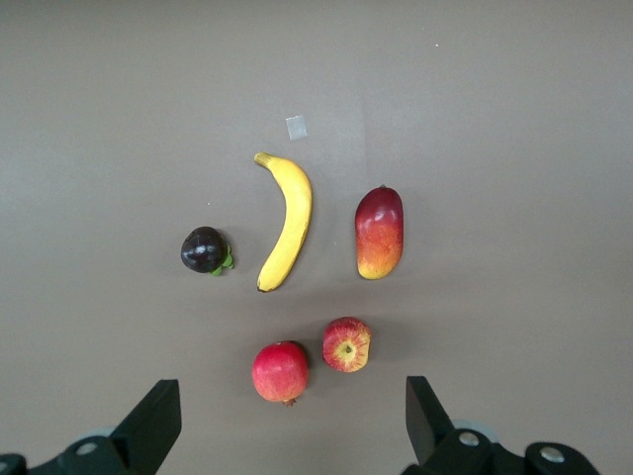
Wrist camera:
The distance from the fingertips to the plain red round fruit at (x=280, y=366) is 35.5 cm.
The planar move that aligns the end effector with the banana is 2.8 cm to the left and 11.5 cm up.
The left/right displacement of the apple at (x=348, y=335) relative to the tool tip is 4.7 cm to the right.
